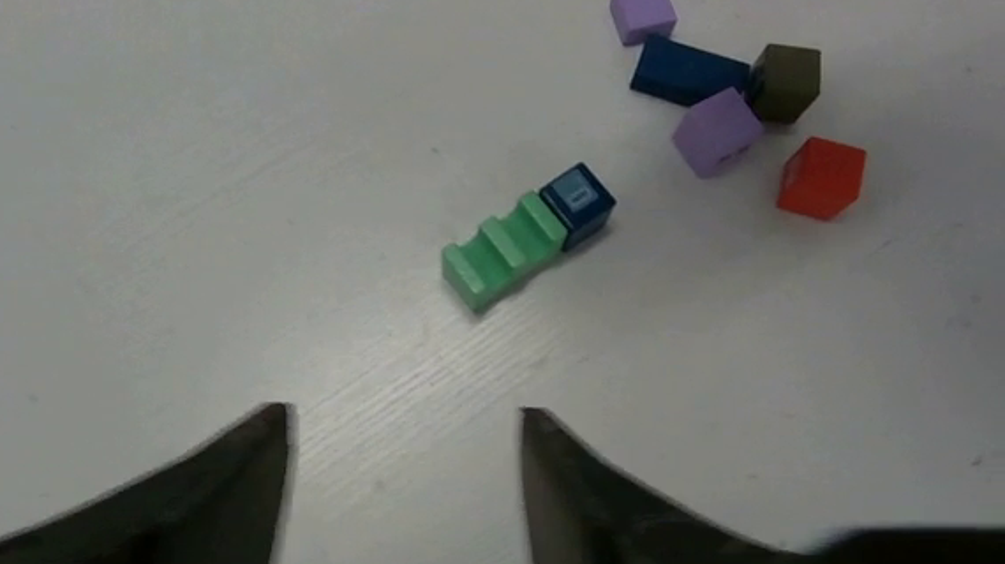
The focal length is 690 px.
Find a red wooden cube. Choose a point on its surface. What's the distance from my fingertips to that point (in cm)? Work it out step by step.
Where the fingertips would meet: pixel (402, 421), depth ≈ 14.9 cm
Red wooden cube: pixel (822, 177), depth ≈ 35.1 cm
Ahead = object depth - fingertip depth = 35.1 - 14.9 = 20.2 cm
Right of the fingertips ≈ 20.7 cm
Down from the fingertips ≈ -10.2 cm
Total distance = √(ahead² + right² + down²) = √(20.2² + 20.7² + (-10.2)²) = 30.7 cm
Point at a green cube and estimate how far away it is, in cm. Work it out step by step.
Location: (783, 89)
Opposite edges: (779, 122), (789, 47)
Apparent size = √((789 - 779)² + (122 - 47)²) = 76 px
Real size ≈ 3.9 cm
Distance from the camera = focal length × real size / apparent size = 690 × 3.9 / 76 = 35.4 cm
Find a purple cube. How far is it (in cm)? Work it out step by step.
Location: (716, 129)
Opposite edges: (695, 106), (736, 156)
Apparent size = √((736 - 695)² + (156 - 106)²) = 65 px
Real size ≈ 3.5 cm
Distance from the camera = focal length × real size / apparent size = 690 × 3.5 / 65 = 37.2 cm
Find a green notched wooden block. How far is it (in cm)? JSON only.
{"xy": [513, 247], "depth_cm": 34.9}
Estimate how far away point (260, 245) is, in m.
0.383
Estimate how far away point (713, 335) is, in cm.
36.4
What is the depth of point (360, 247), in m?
0.381
